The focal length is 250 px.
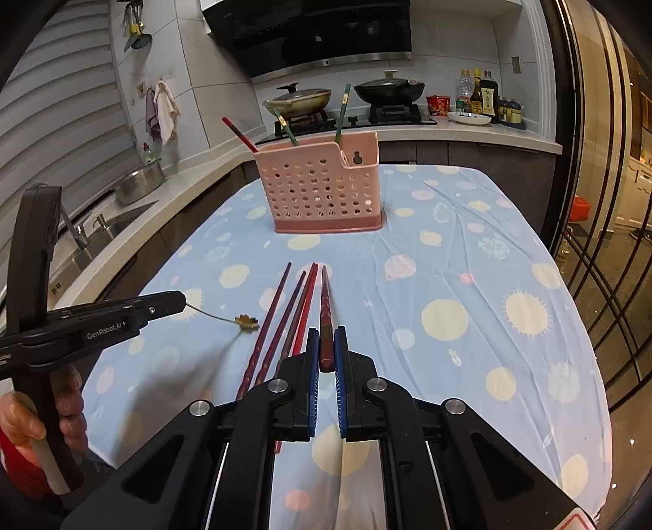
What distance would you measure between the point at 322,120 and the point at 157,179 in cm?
82.7

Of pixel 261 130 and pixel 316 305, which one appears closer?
pixel 316 305

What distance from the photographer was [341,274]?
1.052 feet

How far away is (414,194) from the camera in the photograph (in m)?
0.46

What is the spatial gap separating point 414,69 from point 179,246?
1378 mm

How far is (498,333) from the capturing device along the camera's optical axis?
0.21 m

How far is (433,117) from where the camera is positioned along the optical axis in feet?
3.12

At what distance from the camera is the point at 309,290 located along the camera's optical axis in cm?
30.7

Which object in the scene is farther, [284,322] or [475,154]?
[475,154]

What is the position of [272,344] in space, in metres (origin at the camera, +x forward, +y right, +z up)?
(0.254, -0.057, -0.073)

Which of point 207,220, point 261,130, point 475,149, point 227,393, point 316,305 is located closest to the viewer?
point 227,393

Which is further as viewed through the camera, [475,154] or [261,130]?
[261,130]

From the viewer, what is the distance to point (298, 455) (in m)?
0.16

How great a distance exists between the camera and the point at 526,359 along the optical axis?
0.590 feet

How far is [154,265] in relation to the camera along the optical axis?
54.6 cm

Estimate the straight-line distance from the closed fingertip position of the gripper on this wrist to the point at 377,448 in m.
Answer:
0.11

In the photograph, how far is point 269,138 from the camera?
39.40 inches

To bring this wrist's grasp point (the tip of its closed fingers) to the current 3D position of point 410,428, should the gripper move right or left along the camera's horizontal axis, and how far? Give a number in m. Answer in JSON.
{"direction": "right", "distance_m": 0.022}

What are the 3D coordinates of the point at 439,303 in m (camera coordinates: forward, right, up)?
(0.256, 0.122, -0.032)

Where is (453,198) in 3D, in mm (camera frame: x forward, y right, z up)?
(429, 242, 146)

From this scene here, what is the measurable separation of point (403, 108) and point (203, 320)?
1089 mm

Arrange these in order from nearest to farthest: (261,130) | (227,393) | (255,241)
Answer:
1. (227,393)
2. (255,241)
3. (261,130)

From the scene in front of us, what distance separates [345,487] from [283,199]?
1.255ft

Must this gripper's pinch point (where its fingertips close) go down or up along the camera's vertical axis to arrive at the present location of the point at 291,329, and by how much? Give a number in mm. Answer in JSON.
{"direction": "down", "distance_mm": 22}

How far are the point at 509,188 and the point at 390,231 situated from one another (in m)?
0.79

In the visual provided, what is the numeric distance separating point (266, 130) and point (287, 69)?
414 millimetres

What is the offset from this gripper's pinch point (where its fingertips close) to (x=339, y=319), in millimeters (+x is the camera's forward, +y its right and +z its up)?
(138, 12, -11)
